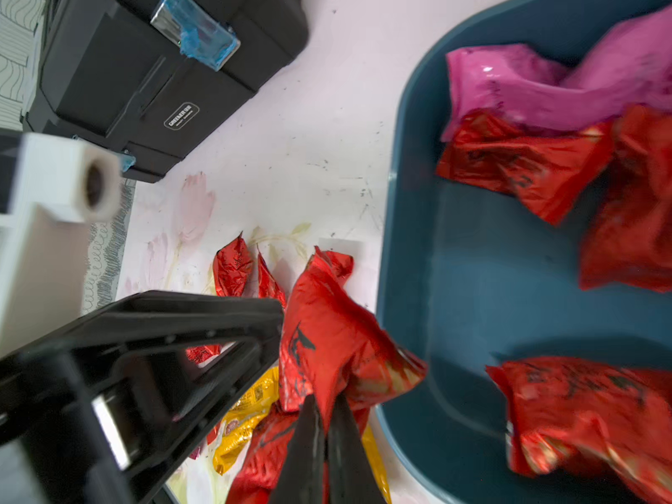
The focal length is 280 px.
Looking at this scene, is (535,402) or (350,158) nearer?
(535,402)

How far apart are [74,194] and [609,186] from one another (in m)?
0.270

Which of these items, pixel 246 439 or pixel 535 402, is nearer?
pixel 535 402

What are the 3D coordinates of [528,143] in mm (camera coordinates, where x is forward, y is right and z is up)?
(166, 109, 58)

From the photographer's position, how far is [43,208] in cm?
10.3

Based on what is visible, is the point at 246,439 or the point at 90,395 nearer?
the point at 90,395

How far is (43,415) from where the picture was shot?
0.092 metres

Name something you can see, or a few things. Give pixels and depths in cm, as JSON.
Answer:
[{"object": "red tea bag", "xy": [337, 345], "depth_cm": 9.6}]

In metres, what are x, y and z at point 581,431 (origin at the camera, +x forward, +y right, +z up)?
(0.150, 0.123, -0.084)

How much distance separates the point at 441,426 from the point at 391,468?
6.2 centimetres

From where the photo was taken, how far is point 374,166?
26.7 cm

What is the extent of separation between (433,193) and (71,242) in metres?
0.222

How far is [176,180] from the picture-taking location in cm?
47.2

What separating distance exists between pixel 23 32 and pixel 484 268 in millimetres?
756

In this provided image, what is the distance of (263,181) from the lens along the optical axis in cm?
34.8

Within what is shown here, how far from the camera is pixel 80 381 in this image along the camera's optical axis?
96 mm

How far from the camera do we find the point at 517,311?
0.637 feet

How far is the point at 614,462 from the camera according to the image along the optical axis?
0.143 metres
